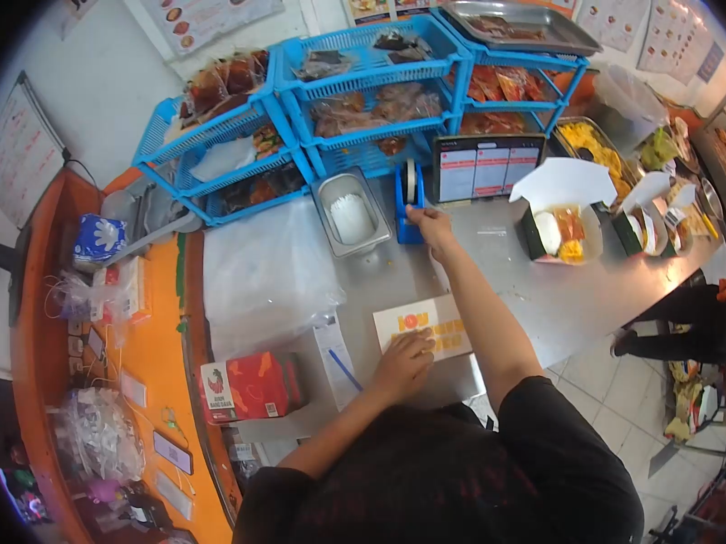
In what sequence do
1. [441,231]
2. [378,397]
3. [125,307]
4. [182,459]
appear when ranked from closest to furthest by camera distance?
[378,397]
[441,231]
[182,459]
[125,307]

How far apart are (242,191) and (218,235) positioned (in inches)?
5.21

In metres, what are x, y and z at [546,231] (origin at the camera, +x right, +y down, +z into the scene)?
(0.383, -0.090, 0.489)

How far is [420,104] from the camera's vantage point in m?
0.468

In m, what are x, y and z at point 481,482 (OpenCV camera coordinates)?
(0.105, 0.190, 0.181)

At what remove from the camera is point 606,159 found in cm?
51.6

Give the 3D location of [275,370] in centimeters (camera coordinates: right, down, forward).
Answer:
(-14.5, 16.0, 42.3)

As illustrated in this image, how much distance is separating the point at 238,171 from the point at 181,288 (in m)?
0.358

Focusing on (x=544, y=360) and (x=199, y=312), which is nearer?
(x=544, y=360)

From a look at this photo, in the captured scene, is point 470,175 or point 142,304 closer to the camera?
point 470,175

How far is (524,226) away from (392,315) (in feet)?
1.181

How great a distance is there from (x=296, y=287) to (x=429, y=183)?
0.358 meters

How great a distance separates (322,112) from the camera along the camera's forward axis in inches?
19.68

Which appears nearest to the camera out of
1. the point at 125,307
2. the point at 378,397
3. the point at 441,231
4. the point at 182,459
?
the point at 378,397

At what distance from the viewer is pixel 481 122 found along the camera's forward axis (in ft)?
1.919

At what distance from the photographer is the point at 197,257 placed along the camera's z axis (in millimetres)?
669

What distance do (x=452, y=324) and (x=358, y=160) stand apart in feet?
1.418

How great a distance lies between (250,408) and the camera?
15.81 inches

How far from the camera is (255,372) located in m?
0.413

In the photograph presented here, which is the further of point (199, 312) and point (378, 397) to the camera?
point (199, 312)

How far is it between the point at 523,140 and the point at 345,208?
1.319 feet

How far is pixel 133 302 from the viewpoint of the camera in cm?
56.8

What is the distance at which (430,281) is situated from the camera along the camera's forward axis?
557mm
